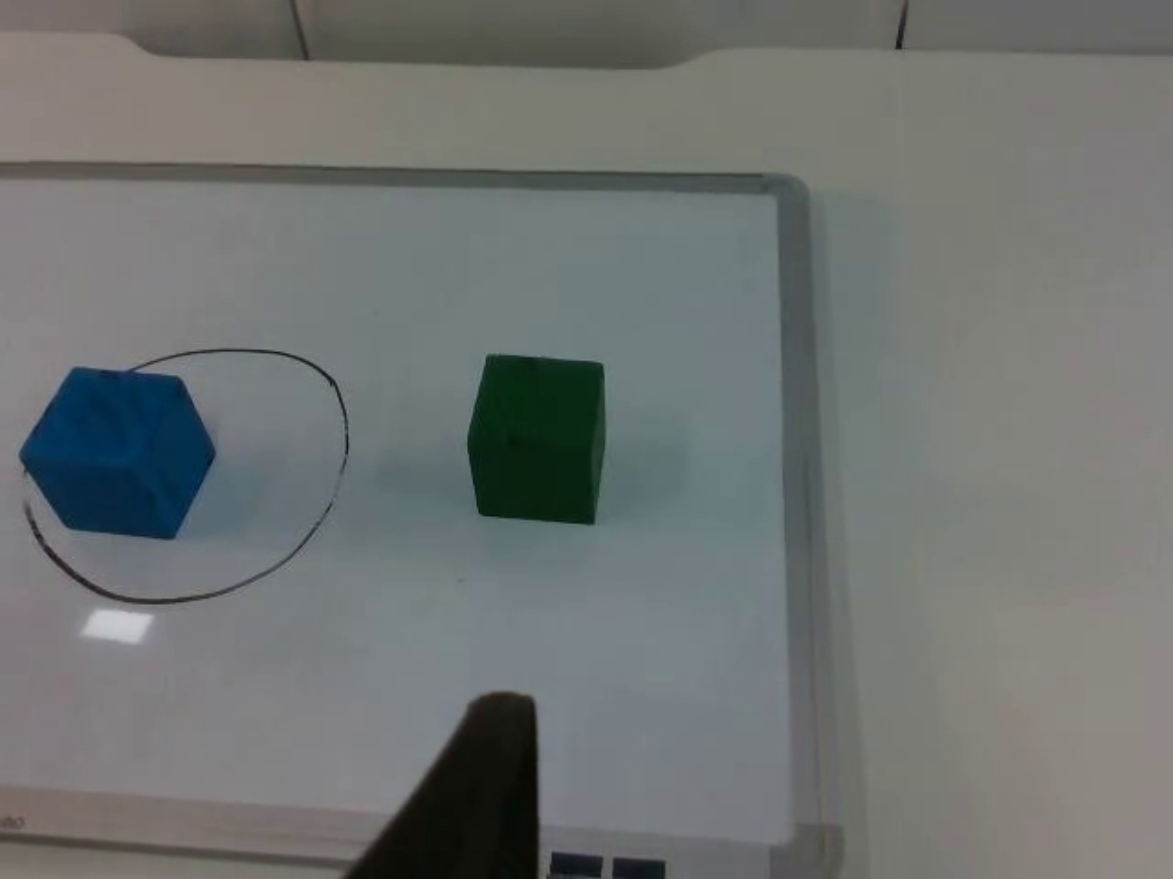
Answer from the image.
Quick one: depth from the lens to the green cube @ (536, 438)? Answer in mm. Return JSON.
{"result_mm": 432}
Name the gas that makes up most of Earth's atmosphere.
Nitrogen makes up most of Earth's atmosphere.
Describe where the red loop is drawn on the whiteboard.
The loop drawn on the whiteboard is black, not red, and it is on the left side of the view.
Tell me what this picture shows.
A blue cube and a green cube rest on a whiteboard that has a rough black loop drawn on it.
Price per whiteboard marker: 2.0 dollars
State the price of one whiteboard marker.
One whiteboard marker costs 2.0 dollars.
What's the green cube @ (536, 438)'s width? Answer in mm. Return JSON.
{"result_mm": 54}
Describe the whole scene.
A framed whiteboard lies on a pale surface, with a blue cube overlapping the left edge of a hand-drawn black loop and a green cube to the right of it. A dark, blurry shape pokes in from the bottom edge, and a bright patch of light reflects off the board.
